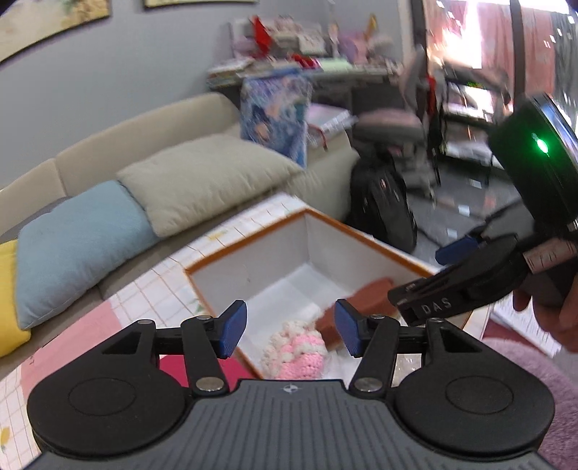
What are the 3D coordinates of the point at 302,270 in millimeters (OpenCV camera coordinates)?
(22, 51, 480)

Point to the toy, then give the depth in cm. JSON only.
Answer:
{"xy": [299, 351], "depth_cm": 26.5}

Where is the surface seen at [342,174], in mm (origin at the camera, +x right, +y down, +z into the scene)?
(195, -249, 978)

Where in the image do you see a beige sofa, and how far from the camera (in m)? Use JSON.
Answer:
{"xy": [188, 116], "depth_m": 1.196}

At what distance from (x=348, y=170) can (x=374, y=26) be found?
1.553 metres

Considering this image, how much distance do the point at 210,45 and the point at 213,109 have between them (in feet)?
1.576

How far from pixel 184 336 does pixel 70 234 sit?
634 millimetres

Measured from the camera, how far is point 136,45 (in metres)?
0.959

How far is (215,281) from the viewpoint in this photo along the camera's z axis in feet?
1.237

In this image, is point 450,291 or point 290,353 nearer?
point 450,291

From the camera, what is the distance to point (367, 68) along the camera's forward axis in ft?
4.401

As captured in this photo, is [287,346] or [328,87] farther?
[328,87]

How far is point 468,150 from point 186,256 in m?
2.073

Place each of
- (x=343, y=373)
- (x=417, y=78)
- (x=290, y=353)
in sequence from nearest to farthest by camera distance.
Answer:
(x=290, y=353), (x=343, y=373), (x=417, y=78)

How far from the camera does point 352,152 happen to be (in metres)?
1.054

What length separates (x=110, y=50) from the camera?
87.2cm

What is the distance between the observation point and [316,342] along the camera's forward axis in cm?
27.1

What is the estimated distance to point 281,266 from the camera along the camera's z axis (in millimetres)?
457

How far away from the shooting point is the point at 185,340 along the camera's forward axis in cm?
8.2
